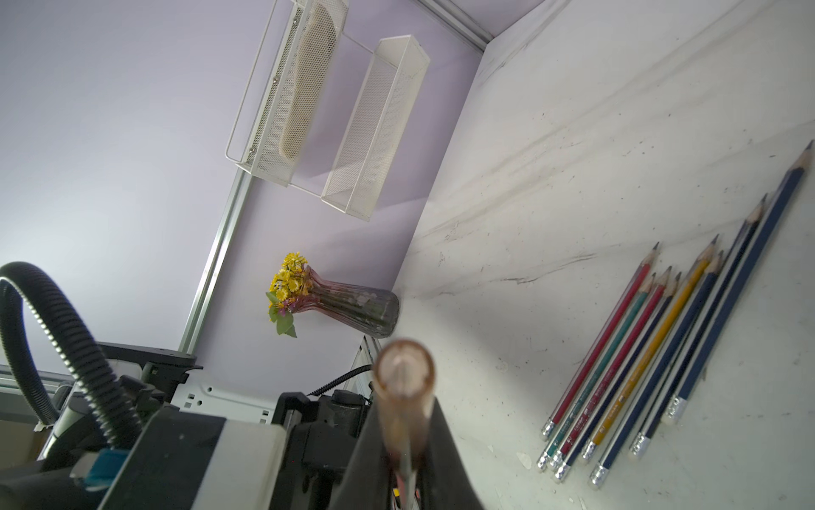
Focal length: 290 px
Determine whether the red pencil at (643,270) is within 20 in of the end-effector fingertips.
Yes.
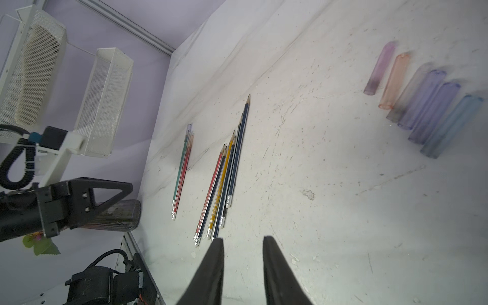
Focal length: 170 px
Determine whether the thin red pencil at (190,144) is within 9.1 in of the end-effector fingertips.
No.
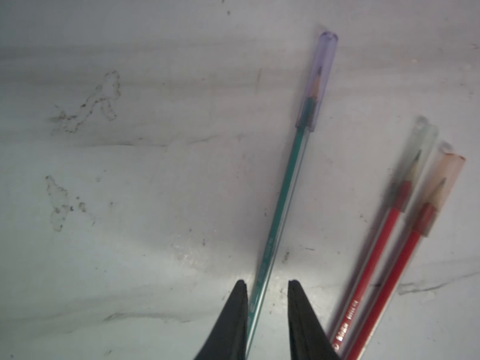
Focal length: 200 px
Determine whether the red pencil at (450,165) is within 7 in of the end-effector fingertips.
Yes.
